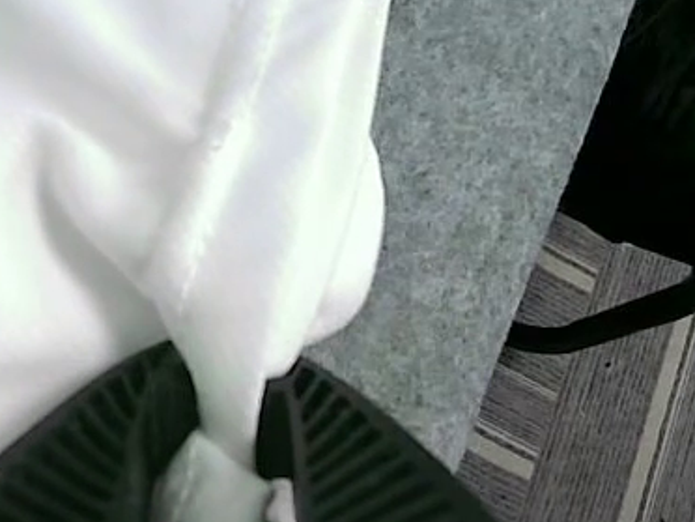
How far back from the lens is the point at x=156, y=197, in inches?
4.6 in

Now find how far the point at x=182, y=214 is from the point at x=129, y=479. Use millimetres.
36 mm

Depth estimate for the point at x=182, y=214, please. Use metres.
0.115 m

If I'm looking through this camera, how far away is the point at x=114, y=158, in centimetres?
11.8 cm

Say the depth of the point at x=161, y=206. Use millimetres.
116 mm

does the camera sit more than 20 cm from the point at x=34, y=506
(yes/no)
no

